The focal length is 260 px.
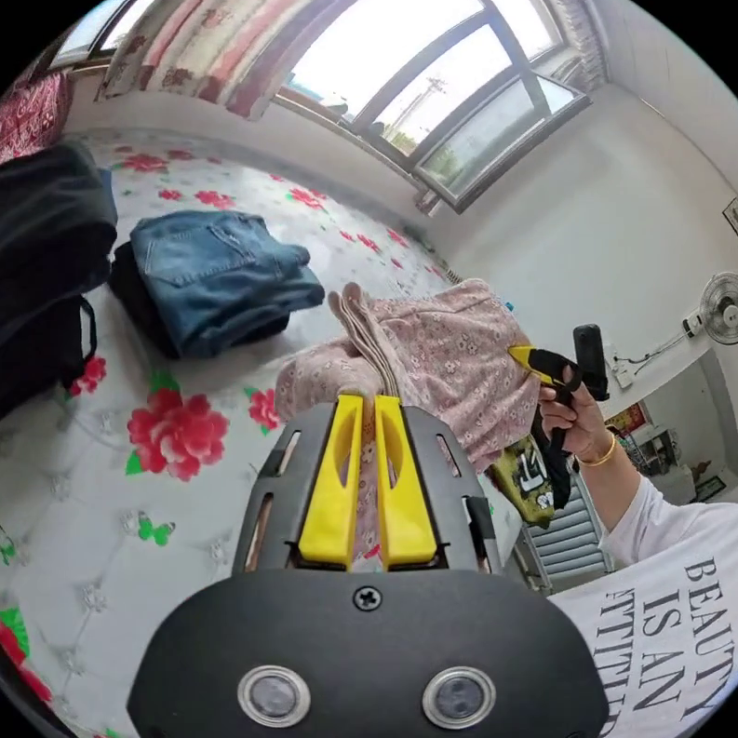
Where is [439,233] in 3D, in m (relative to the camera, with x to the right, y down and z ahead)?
(0.524, -1.037, 1.805)

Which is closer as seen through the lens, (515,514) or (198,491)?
(198,491)

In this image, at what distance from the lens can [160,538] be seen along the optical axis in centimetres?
19.8

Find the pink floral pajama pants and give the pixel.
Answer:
(446, 360)

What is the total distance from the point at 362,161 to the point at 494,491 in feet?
5.227

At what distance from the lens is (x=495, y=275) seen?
164.4 centimetres

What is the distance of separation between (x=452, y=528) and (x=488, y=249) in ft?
6.543

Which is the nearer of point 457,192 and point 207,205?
point 207,205

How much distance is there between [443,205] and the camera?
160.3 cm

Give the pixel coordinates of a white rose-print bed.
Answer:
(91, 500)

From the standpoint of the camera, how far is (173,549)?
0.656ft

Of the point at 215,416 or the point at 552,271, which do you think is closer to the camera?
the point at 215,416

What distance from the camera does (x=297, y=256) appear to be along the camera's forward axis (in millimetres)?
420

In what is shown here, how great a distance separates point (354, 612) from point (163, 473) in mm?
330

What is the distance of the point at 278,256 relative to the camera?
38.9cm

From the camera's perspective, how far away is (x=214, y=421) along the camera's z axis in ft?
1.066

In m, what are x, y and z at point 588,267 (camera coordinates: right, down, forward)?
(1.393, -0.691, 1.254)

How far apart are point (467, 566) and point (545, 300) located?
6.159 ft

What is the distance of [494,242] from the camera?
160.7cm
